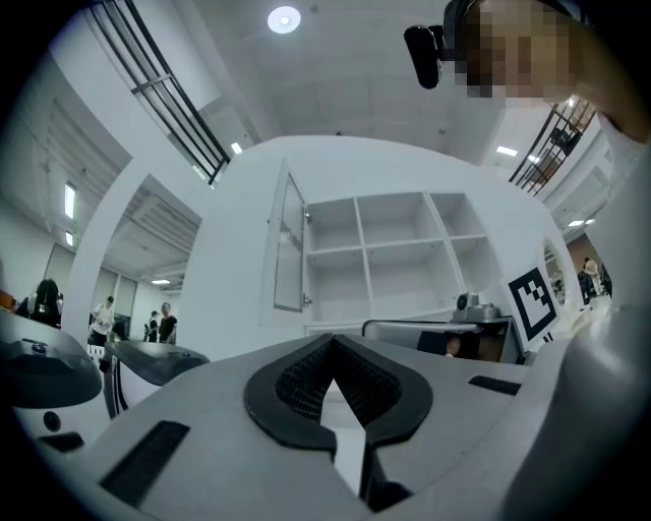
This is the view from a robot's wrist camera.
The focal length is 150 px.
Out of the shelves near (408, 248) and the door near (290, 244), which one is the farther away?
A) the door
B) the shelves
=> B
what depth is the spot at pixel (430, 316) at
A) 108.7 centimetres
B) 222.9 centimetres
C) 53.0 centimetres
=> C
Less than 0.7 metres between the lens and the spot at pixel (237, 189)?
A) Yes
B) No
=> B
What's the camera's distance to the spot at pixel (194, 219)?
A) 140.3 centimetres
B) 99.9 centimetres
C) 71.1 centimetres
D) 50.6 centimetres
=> A
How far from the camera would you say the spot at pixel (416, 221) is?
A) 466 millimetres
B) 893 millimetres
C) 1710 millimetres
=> B
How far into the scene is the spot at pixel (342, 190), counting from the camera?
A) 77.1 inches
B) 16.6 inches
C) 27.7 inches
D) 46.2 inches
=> D
